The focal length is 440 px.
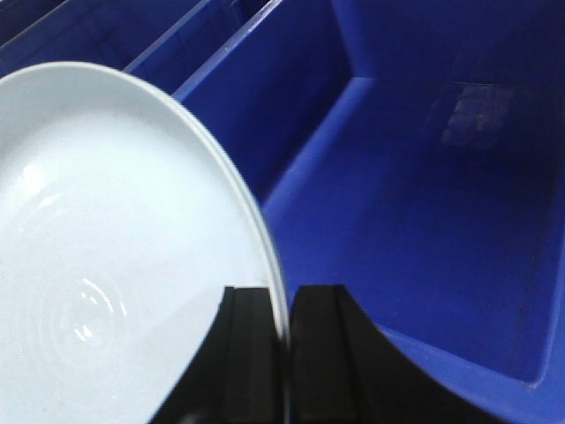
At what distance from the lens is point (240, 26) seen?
0.609 metres

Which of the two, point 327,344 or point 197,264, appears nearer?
point 327,344

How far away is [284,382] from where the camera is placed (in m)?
0.091

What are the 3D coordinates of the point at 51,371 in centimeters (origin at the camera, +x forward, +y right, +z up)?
(15.8, -8.3, -6.3)

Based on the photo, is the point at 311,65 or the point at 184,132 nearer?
the point at 184,132

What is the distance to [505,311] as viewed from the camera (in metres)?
0.355

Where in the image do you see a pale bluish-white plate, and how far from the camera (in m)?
(115, 247), 0.151 m

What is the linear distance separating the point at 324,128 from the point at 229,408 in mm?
538

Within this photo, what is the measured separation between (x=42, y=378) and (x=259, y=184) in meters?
0.373

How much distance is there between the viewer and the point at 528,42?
19.46 inches

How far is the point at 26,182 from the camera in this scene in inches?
6.44

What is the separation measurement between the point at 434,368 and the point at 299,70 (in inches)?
16.61

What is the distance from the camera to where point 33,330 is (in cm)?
16.5

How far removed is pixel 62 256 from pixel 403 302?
0.302 meters

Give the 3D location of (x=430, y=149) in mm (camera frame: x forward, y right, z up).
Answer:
(507, 171, 55)

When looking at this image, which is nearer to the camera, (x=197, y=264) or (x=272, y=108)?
(x=197, y=264)

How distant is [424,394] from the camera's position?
0.227 ft

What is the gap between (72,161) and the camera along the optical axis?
0.156 metres
